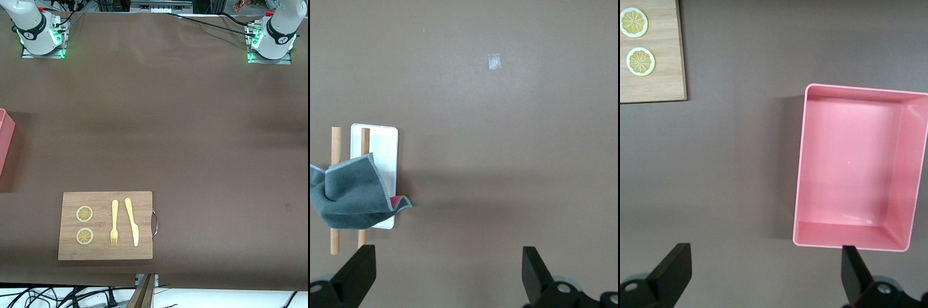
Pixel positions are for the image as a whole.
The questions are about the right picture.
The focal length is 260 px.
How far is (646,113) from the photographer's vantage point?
0.591 meters

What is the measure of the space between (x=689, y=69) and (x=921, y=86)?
0.518 m

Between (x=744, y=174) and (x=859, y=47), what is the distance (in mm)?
384

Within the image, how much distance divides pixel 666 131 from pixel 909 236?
0.574 m

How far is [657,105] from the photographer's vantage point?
1.929 ft

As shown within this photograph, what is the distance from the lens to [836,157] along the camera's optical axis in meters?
0.590

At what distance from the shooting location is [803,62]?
0.563 meters

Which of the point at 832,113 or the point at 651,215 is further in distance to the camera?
the point at 651,215

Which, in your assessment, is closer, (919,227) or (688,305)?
(919,227)

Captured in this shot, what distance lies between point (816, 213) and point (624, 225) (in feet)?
1.529

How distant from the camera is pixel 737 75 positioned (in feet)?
1.875

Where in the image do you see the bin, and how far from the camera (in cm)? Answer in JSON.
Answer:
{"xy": [913, 169], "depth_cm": 51.1}

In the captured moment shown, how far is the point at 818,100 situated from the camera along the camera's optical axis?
57.2cm

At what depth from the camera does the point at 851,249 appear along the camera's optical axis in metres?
0.136

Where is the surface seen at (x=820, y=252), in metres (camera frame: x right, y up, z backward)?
(0.116, -0.245, -0.624)

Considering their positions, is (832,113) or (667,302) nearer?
(667,302)

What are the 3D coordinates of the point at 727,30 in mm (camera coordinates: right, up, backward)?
(-100, 267, -559)

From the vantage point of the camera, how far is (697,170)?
605mm
